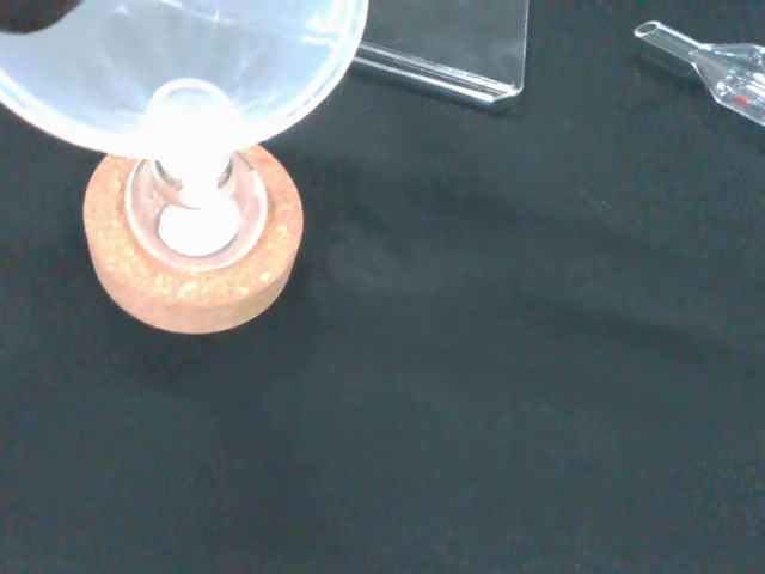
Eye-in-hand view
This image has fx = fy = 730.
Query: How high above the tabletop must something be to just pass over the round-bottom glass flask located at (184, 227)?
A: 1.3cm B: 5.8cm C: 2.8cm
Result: B
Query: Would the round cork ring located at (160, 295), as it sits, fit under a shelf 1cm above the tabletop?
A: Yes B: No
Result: B
